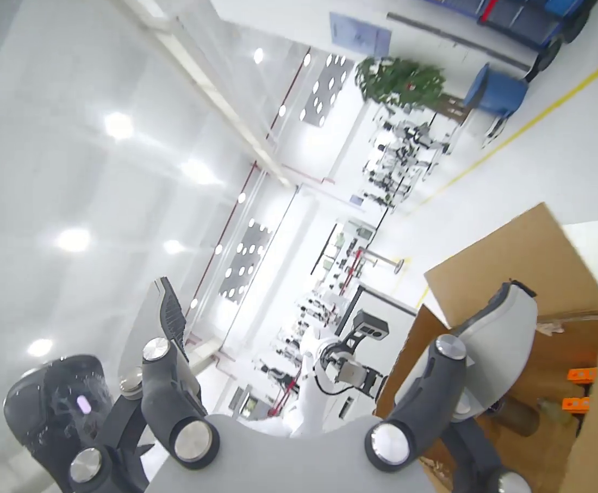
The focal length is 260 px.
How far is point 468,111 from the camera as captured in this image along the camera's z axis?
290.4 cm

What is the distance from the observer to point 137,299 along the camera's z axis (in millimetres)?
4455

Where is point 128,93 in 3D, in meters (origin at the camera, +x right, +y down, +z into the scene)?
(-2.122, -1.877, 3.228)

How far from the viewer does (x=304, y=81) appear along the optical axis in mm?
5728

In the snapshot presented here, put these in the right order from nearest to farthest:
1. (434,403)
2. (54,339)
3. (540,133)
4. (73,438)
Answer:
(434,403), (73,438), (540,133), (54,339)

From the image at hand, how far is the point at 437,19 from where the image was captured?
2.469m

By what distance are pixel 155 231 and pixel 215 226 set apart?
1.416 meters

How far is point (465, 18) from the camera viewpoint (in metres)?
2.440

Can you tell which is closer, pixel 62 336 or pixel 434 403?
pixel 434 403

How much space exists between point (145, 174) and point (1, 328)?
246.0cm

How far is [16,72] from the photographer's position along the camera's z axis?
2245 mm

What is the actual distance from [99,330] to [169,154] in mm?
2882

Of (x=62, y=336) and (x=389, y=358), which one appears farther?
(x=62, y=336)

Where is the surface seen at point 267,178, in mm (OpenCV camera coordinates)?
(-771, -1533, 6429)

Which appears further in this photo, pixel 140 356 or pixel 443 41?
pixel 443 41

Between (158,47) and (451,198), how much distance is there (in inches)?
164.25

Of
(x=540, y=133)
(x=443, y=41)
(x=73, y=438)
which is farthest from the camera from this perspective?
(x=443, y=41)

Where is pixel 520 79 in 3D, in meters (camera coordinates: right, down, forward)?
(2.195, -1.644, 2.536)

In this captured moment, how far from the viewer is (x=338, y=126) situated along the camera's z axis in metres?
5.837

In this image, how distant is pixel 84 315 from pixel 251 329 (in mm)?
3161

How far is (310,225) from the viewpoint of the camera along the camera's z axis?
616.5cm

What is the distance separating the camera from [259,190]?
6354mm

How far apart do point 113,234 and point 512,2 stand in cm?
514.6
